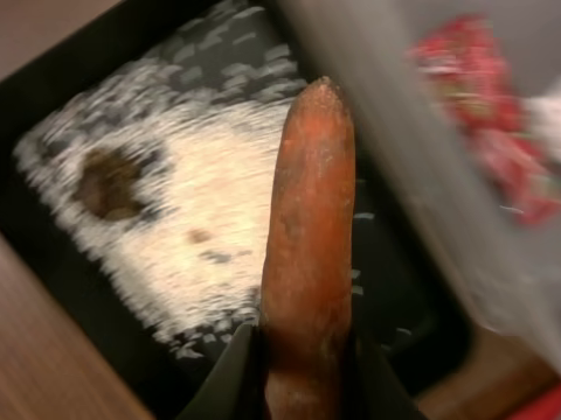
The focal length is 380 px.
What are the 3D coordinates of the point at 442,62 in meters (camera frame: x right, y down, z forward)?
(0.101, -0.092, 0.228)

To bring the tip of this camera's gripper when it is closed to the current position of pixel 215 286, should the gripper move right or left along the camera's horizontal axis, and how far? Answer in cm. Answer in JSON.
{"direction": "left", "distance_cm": 4.8}

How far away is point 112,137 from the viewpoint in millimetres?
238

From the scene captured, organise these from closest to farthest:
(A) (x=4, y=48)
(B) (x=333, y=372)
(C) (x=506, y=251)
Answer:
(B) (x=333, y=372) < (A) (x=4, y=48) < (C) (x=506, y=251)

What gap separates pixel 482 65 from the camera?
228 millimetres

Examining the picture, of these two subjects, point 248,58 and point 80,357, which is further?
point 80,357

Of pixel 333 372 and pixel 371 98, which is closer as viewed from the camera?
pixel 333 372

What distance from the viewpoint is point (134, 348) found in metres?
0.260

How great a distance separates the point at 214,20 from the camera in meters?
0.228

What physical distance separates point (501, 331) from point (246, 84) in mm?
252

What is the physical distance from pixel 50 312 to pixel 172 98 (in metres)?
0.162

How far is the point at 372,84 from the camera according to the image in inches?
9.21

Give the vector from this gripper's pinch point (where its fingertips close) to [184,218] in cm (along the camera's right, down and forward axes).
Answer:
(-6.7, -2.8, 15.2)

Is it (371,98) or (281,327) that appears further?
(371,98)

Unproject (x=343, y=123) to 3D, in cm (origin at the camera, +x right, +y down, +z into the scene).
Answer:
(1.5, -2.0, 8.8)

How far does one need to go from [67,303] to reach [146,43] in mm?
172

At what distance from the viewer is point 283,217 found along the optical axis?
8.6cm

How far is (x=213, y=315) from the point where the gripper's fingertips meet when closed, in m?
0.174

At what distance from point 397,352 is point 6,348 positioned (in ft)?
0.873

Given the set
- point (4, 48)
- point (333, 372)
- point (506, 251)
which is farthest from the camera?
point (506, 251)

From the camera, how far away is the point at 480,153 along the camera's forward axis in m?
0.236

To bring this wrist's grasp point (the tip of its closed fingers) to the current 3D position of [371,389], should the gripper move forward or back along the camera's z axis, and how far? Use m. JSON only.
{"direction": "back", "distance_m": 0.033}

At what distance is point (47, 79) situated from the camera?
232 millimetres

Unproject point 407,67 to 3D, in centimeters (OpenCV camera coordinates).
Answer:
(7.9, -8.9, 23.1)

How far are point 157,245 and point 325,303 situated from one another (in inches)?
7.50

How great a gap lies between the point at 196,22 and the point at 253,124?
67 mm

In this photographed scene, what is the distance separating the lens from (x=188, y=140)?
240 millimetres
